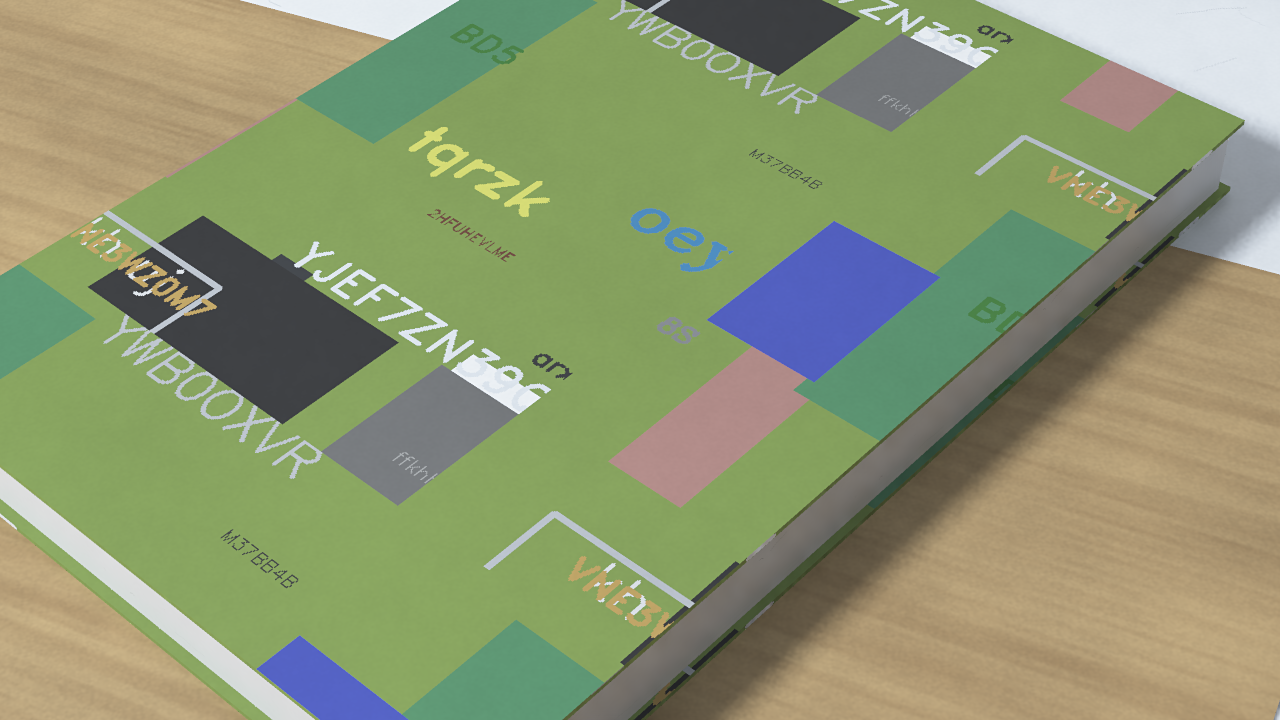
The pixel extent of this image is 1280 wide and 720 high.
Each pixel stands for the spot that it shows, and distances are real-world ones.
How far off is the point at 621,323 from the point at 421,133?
65mm

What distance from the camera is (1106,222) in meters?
0.37

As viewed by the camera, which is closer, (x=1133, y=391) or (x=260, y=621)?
(x=260, y=621)

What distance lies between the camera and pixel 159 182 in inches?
15.29

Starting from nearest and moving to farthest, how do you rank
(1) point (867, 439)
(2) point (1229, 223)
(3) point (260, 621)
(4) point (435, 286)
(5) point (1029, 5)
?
(3) point (260, 621)
(1) point (867, 439)
(4) point (435, 286)
(2) point (1229, 223)
(5) point (1029, 5)

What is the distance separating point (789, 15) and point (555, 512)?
0.14m

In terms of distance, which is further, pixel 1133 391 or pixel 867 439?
pixel 1133 391

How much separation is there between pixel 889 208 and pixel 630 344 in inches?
2.24

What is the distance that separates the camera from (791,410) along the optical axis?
1.122 ft

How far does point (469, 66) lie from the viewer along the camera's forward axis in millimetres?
412

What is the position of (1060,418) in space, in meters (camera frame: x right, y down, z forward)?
(0.071, 0.010, 0.363)

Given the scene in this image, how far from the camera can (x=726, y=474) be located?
332 mm

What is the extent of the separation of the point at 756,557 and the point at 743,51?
0.412 ft

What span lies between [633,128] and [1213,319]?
0.361ft

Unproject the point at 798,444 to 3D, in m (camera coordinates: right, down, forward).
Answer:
(0.025, 0.013, 0.336)

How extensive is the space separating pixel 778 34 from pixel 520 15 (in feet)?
0.17

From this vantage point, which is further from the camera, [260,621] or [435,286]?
[435,286]

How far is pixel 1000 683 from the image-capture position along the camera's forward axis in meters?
0.32

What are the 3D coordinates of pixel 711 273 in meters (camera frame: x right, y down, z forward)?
(0.012, -0.015, 0.367)

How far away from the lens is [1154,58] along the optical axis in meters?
0.44

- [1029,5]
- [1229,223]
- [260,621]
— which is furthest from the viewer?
[1029,5]

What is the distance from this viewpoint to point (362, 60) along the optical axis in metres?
0.41

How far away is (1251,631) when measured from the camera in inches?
12.94
